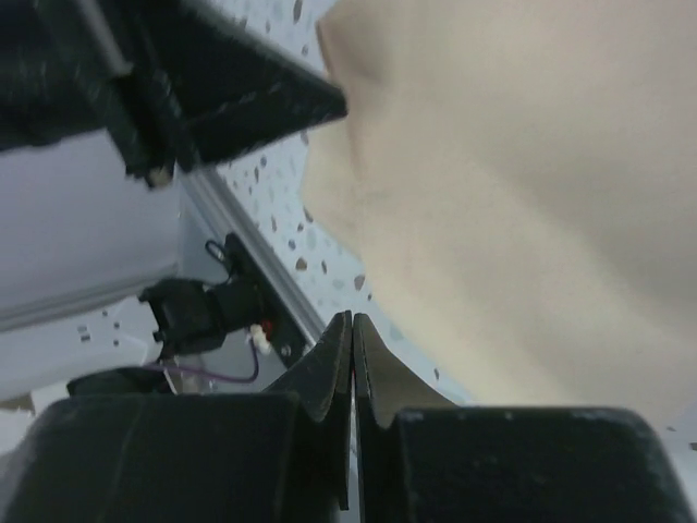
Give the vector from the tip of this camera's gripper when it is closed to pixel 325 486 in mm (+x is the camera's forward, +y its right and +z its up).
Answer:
(-90, -3, -12)

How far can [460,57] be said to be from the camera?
0.21m

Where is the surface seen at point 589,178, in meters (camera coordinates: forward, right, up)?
(0.180, 0.098, 0.038)

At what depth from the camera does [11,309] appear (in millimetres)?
704

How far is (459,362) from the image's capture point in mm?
237

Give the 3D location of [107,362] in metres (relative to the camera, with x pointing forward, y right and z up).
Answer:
(0.426, -0.251, -0.094)

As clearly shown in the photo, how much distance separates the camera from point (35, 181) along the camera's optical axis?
58.1 cm

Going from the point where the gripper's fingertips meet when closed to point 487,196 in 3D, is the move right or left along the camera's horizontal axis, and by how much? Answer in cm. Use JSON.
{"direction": "right", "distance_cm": 6.6}

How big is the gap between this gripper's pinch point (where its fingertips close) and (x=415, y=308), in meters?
0.11

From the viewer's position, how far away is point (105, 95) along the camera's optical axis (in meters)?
0.15

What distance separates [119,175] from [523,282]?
2.115 ft

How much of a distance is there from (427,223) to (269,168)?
0.29 m

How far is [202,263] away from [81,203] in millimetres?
199

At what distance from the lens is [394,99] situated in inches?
9.38

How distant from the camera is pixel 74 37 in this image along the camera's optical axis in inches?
5.59

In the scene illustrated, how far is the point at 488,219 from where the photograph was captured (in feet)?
0.71

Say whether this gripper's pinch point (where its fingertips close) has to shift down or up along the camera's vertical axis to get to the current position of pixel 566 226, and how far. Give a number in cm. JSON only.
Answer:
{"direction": "up", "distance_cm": 3.7}

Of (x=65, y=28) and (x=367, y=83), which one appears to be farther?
(x=367, y=83)

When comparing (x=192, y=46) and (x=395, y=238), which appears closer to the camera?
(x=192, y=46)

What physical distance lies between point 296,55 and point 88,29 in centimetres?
27.1

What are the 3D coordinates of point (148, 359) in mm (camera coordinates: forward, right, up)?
(449, -220, -96)

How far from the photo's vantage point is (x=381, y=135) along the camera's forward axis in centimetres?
24.8

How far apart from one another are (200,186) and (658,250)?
1.994 feet

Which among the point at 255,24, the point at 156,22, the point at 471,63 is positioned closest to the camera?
the point at 156,22

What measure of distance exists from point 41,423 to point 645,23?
0.21m

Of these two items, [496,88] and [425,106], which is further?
[425,106]

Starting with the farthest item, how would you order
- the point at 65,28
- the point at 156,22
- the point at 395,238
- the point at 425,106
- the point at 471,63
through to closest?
the point at 395,238 → the point at 425,106 → the point at 471,63 → the point at 156,22 → the point at 65,28
